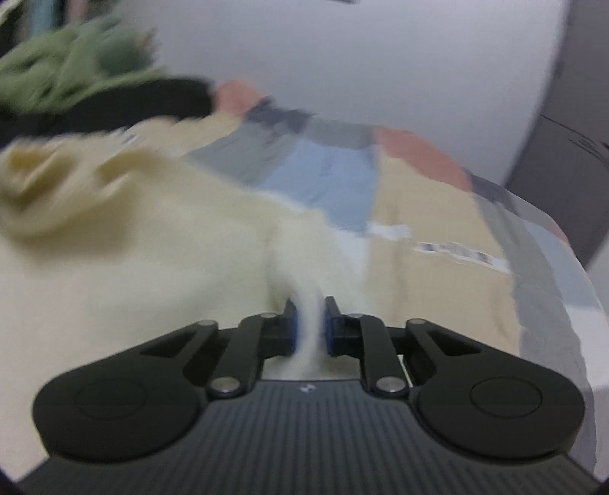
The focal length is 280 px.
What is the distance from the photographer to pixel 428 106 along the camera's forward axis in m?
1.53

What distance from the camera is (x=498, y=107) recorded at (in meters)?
1.40

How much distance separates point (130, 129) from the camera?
1.492 feet

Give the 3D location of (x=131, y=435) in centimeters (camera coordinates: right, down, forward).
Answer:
(-3.2, 3.7, 3.4)

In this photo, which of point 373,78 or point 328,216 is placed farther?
point 373,78

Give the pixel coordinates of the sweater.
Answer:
(152, 247)

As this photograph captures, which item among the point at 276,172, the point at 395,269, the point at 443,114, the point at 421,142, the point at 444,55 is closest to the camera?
the point at 395,269

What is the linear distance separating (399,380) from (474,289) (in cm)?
29.9

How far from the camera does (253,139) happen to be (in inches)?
21.27

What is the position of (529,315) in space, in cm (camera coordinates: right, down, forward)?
(29.9, 10.8, 28.0)

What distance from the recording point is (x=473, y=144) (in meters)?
1.59

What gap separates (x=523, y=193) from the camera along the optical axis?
1394 millimetres

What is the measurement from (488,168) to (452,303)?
185.9 cm

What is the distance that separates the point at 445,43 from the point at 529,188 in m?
1.03

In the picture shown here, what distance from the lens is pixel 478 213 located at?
46.9 centimetres

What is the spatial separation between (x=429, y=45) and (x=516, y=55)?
2.074 ft

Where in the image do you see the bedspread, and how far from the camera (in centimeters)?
(437, 213), 42.3 centimeters

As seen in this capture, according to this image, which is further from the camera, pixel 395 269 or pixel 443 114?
pixel 443 114

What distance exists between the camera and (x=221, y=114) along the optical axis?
0.60 m
